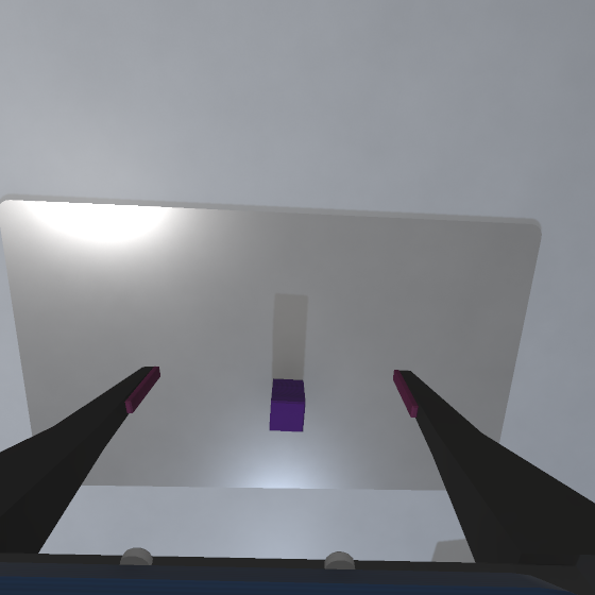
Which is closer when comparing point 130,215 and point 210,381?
point 130,215

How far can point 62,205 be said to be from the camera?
0.21m

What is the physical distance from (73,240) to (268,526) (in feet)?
0.90

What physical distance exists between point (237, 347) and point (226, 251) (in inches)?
2.81

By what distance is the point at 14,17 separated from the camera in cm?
18.9

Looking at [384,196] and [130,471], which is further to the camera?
[130,471]

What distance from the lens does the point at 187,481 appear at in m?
0.26

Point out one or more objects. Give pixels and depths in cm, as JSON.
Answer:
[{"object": "block", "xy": [287, 405], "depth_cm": 21.1}]

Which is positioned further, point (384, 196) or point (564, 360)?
point (564, 360)

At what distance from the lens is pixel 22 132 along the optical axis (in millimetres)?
203

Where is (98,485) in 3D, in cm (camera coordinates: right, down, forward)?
(-16.2, 15.2, 25.8)

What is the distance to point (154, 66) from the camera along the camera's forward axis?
0.646 feet

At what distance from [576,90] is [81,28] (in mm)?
313

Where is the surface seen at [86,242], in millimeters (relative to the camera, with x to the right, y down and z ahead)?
(-144, -37, 217)

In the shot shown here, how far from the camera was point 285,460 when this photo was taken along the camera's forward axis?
0.26 meters

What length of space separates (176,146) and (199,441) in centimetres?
21.7

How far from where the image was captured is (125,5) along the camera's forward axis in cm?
19.0

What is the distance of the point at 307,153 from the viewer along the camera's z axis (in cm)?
21.0
